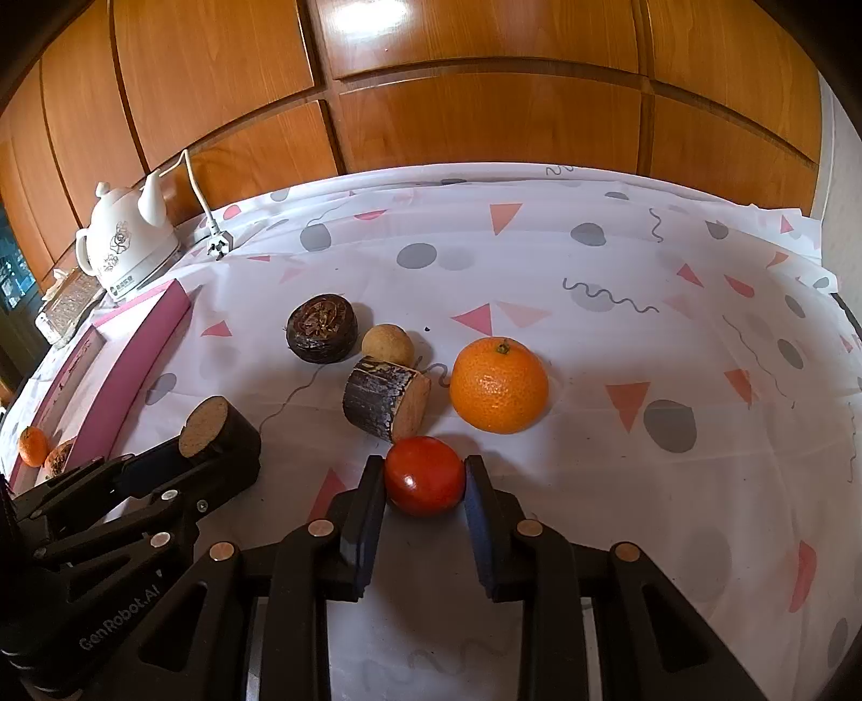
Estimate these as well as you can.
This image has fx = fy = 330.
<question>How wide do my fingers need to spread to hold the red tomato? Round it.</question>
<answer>3 centimeters</answer>
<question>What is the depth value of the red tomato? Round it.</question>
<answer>10 centimeters</answer>
